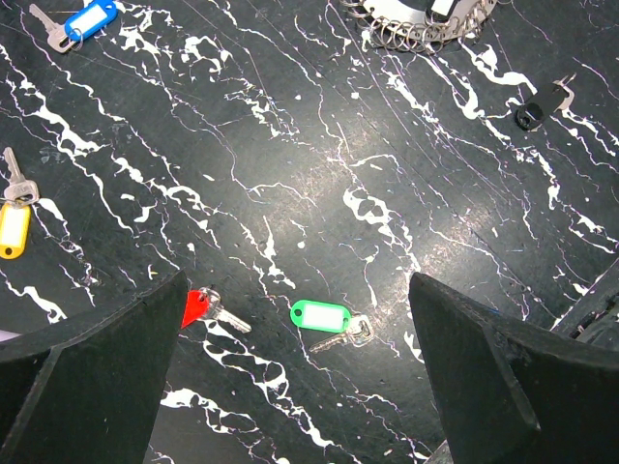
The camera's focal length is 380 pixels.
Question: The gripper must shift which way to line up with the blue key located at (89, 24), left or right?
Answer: left

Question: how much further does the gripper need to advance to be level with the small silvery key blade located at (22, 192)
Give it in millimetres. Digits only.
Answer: 144

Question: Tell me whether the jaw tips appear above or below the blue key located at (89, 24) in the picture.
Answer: below

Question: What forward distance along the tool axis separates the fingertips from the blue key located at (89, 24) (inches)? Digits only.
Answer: 10.3

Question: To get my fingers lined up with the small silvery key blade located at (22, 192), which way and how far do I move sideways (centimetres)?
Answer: 23.1 left

